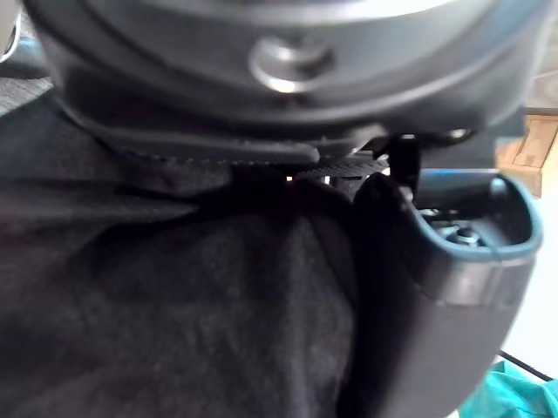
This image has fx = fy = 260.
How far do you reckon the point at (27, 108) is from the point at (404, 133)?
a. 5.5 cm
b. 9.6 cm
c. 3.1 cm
b. 9.6 cm
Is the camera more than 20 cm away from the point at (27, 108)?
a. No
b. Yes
a. No
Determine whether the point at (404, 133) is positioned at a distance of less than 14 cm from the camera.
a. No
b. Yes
b. Yes
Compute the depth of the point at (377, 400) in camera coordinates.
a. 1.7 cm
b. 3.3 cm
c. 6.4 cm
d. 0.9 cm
c. 6.4 cm
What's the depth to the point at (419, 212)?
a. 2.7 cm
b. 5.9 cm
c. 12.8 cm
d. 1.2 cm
b. 5.9 cm
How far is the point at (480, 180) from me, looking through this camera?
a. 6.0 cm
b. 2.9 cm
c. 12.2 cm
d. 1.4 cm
a. 6.0 cm
